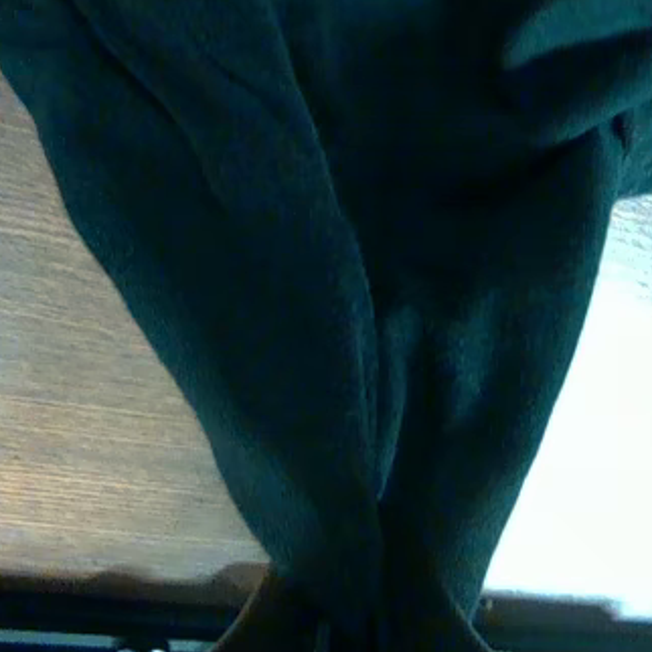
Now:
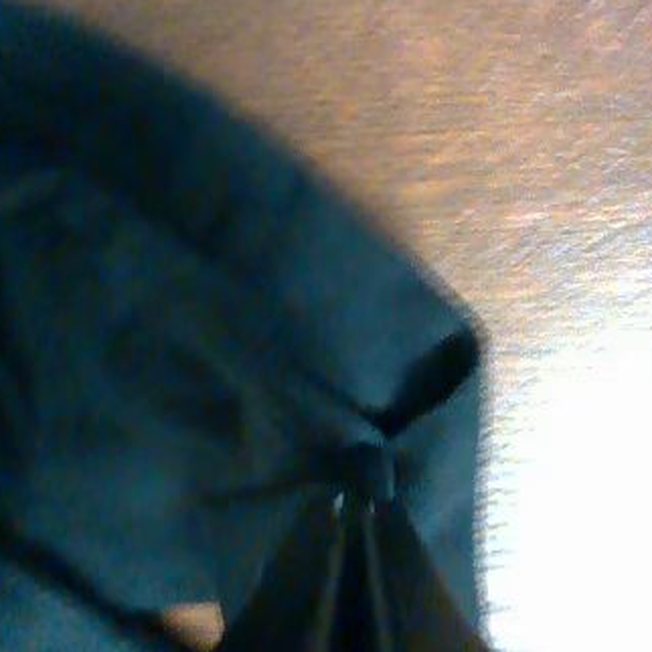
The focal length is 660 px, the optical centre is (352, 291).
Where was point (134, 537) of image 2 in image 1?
out of view
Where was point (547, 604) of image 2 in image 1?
out of view
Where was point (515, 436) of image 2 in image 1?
out of view
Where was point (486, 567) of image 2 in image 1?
out of view
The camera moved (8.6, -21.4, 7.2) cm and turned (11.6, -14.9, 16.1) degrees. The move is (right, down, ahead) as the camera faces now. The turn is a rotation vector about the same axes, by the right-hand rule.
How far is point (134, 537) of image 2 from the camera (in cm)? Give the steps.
Same point in image 1: out of view, so can't triangulate
Depth by eye ≈ 12.3 cm
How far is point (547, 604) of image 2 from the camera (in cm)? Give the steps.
Same point in image 1: out of view, so can't triangulate
Depth by eye ≈ 12.4 cm
